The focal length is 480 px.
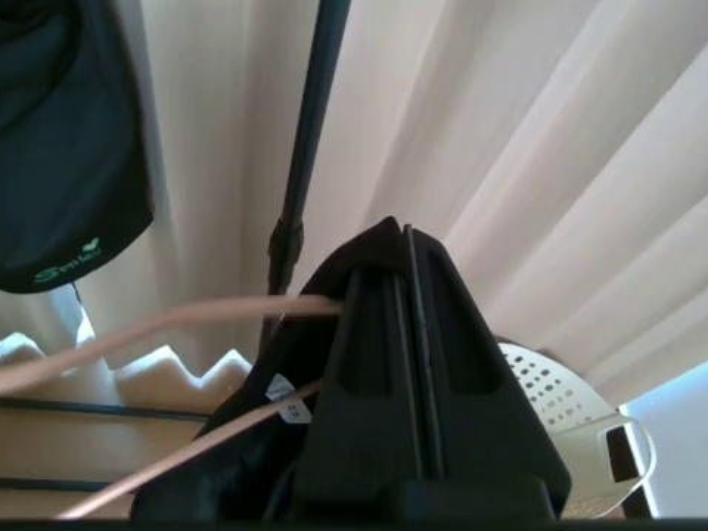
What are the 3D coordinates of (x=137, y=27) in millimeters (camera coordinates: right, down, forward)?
(-222, -246, 496)

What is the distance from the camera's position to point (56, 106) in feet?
1.64

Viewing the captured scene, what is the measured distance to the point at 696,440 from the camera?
3.599 feet

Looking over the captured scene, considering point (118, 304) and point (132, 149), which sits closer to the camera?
point (132, 149)

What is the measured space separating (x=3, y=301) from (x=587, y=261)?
1.15 m

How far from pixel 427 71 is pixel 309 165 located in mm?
306

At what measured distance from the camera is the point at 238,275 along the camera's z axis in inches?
37.90

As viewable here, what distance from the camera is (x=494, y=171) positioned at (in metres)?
0.65

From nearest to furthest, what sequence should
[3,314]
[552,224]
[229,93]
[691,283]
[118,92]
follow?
[118,92], [229,93], [552,224], [691,283], [3,314]

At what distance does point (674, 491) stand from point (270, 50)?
1.31 m

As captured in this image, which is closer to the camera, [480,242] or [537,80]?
[537,80]

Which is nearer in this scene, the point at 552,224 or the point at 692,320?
the point at 552,224

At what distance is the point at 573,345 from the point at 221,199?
2.731 ft

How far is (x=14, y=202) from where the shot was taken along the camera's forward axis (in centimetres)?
51.5

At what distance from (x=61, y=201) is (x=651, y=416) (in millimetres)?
1383

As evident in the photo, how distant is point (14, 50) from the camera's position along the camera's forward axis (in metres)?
0.44

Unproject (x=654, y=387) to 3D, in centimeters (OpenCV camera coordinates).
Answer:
(78.2, 31.6, 122.2)

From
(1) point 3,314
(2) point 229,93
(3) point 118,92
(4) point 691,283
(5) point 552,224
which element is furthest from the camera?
(1) point 3,314

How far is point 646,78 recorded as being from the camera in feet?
1.78

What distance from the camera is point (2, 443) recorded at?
3.384 ft

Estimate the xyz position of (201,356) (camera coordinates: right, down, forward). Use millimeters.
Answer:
(-354, 211, 1125)

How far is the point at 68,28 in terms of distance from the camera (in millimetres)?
463

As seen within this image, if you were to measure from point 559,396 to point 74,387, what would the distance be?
1.15 metres
